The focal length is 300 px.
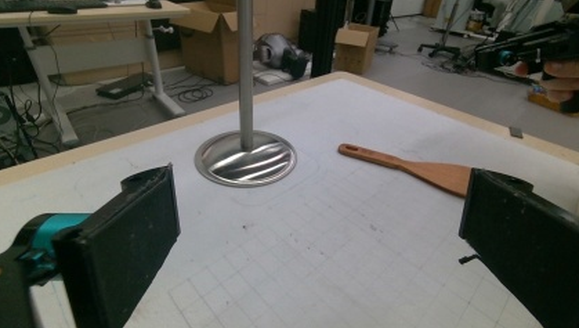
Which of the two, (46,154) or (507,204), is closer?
(507,204)

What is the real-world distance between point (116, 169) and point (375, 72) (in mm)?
2851

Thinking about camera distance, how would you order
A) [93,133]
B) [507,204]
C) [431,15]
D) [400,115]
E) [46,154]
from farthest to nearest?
[431,15] → [93,133] → [46,154] → [400,115] → [507,204]

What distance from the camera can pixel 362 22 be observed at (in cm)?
359.0

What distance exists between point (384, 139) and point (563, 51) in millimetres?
249

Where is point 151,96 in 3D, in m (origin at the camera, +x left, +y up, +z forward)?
(0.968, 0.475, 2.093)

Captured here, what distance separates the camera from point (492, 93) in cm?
261.8

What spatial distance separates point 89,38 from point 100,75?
0.29 m

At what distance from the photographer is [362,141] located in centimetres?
50.7

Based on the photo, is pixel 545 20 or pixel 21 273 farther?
pixel 545 20

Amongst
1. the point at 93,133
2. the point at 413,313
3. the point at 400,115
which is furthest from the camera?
the point at 93,133

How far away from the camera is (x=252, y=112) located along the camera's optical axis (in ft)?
1.34

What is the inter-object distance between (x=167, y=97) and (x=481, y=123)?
5.975 feet

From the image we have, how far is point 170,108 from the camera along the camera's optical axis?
1.86m

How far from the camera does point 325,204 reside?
0.37 m

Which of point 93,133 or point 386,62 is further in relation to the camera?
point 386,62

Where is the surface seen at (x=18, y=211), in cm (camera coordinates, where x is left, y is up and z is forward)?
(30.5, -5.3, 33.5)

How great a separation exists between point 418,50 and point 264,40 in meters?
2.06

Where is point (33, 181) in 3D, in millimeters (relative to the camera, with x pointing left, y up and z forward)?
(325, -23, 378)

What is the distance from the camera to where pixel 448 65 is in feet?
10.63

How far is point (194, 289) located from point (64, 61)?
186.7 centimetres

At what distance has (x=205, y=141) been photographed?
1.542 ft

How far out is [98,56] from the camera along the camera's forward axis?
5.542 feet
